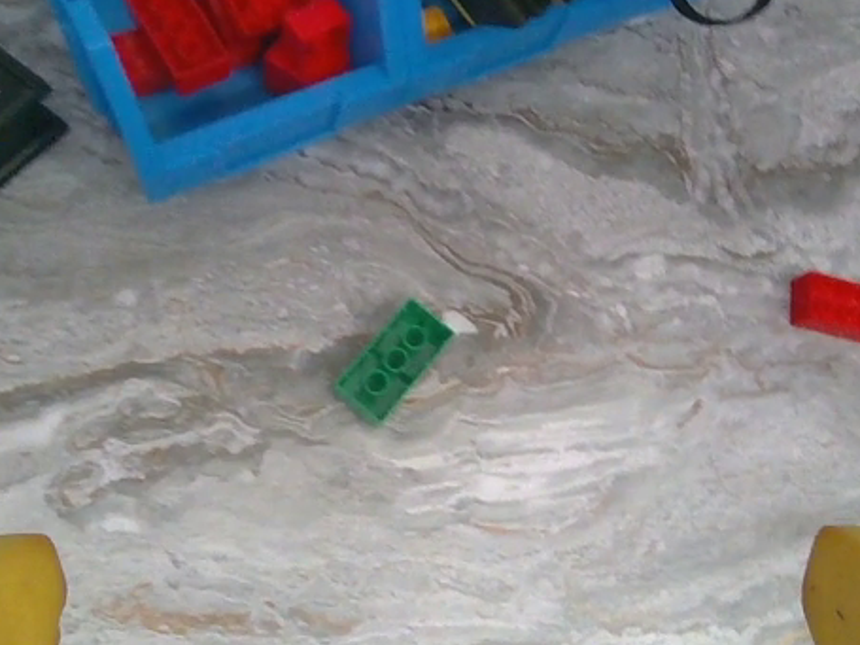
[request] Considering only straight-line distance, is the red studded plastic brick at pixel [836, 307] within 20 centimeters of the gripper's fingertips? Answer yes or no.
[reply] No.
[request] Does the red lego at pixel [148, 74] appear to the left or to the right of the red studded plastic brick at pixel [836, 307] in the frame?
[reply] left
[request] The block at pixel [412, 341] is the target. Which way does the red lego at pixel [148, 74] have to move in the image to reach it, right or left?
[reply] right
